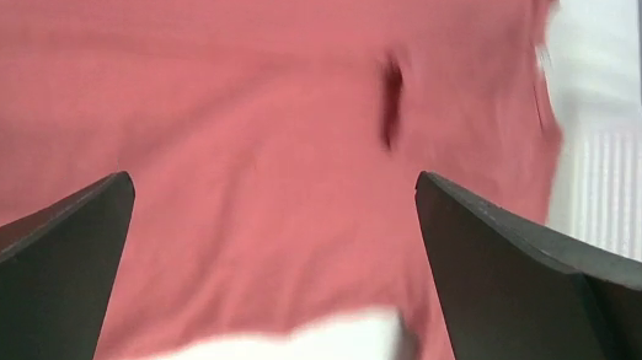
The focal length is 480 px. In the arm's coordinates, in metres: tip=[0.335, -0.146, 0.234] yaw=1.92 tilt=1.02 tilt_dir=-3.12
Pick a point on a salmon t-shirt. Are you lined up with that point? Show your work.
Salmon t-shirt: pixel (92, 21)
Going straight down, the gripper lands at: (127, 167)
Error right in the picture ~ -0.026 m
Error up in the picture ~ 0.103 m
Picture right, in the arm's axes = (cos(yaw), sin(yaw)) = (cos(1.92), sin(1.92)) = (-0.342, 0.940)
Picture up, in the arm's axes = (-sin(yaw), cos(yaw)) = (-0.940, -0.342)
Move = error right * picture right + error up * picture up = -0.026 * (-0.342, 0.940) + 0.103 * (-0.940, -0.342) = (-0.088, -0.060) m
Goal = tip + move = (0.335, -0.146) + (-0.088, -0.060) = (0.247, -0.206) m
Distance to move = sqrt((-0.088)**2 + (-0.060)**2) = 0.107 m
Lined up (within 0.02 m)? 0.107 >= 0.02, so no
